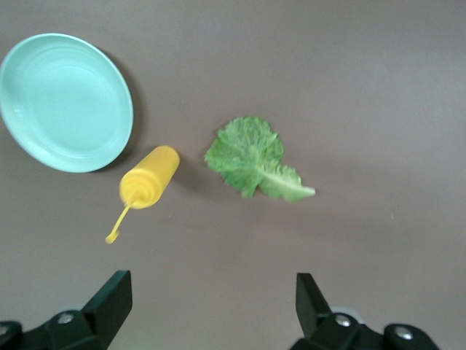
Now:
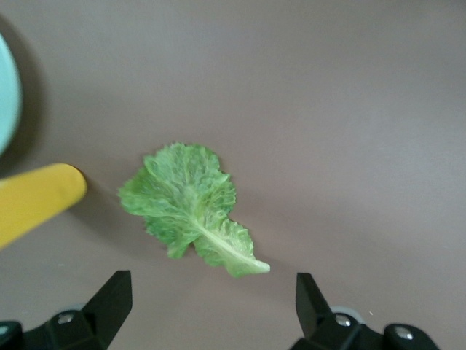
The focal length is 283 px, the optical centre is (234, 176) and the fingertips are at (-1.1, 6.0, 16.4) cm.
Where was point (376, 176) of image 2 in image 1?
[383, 117]
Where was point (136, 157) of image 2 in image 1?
[211, 132]
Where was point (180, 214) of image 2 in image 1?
[248, 166]
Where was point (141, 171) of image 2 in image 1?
[216, 141]
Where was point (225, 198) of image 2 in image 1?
[276, 150]
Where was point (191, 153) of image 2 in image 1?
[248, 123]
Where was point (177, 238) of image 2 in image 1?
[246, 184]
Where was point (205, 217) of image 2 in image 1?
[264, 166]
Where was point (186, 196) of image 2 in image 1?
[251, 153]
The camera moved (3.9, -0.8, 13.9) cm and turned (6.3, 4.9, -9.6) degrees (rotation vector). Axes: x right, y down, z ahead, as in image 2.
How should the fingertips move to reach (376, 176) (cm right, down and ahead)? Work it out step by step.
Same point in image 1: (383, 117)
Lens distortion: small
Without the rotation = (383, 117) rotated by (-6.3, -4.9, 9.6) degrees = (357, 173)
Disparity in x = 357 − 376 = -19 px
Pixels from centre = 357 − 234 = 123 px
Depth = (focal length × move right − pixels from centre × move ahead) / disparity = (283 × 3.9 − 123 × 13.9) / (-19) = (1103.7 − 1709.7) / (-19) = -606 / (-19) = 31.9 cm
Right of the camera ≈ 16.2 cm
Down from the camera ≈ 0.1 cm
From the fingertips = (right, down, depth) − fingertips = (16.2, 0.1, 31.9) − (-1.1, 6.0, 16.4) = (17.3, -5.9, 15.5) cm
Between the fingers? no
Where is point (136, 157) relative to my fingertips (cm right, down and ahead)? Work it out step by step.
Same point in image 1: (211, 132)
Lens distortion: small
Without the rotation = (211, 132) rotated by (-6.3, -4.9, 9.6) degrees = (192, 158)
Disparity in x = 192 − 136 = 56 px
Pixels from centre = 192 − 234 = -42 px
Depth = (focal length × move right − pixels from centre × move ahead) / disparity = (283 × 3.9 − (-42) × 13.9) / 56 = (1103.7 − (-583.8)) / 56 = 1687.5 / 56 = 30.1 cm
Right of the camera ≈ -10.5 cm
Down from the camera ≈ -1.9 cm
From the fingertips = (right, down, depth) − fingertips = (-10.5, -1.9, 30.1) − (-1.1, 6.0, 16.4) = (-9.4, -7.9, 13.7) cm
Between the fingers? no
